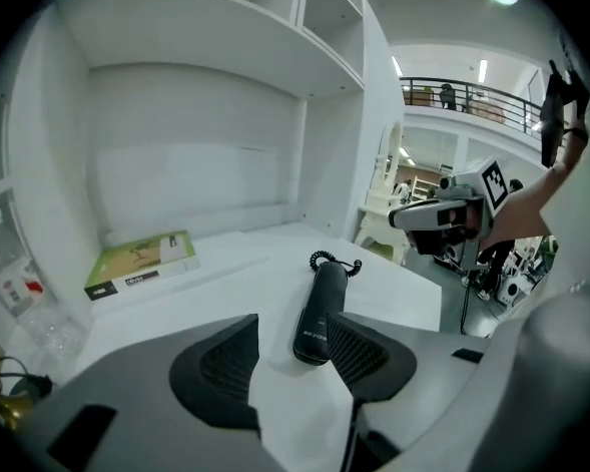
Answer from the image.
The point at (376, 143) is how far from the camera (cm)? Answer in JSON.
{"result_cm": 99.6}
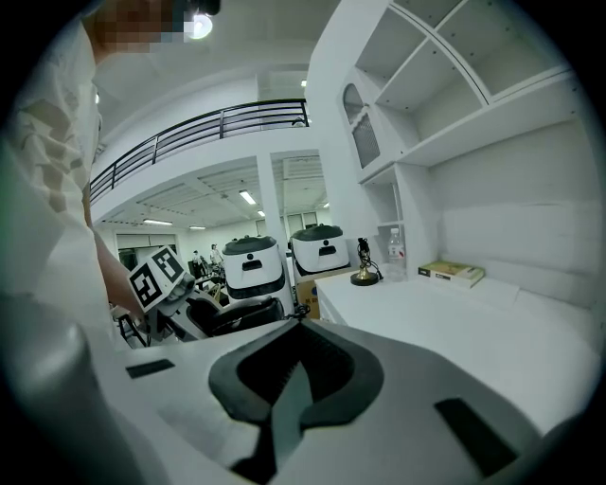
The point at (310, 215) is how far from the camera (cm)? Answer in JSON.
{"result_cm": 457.1}
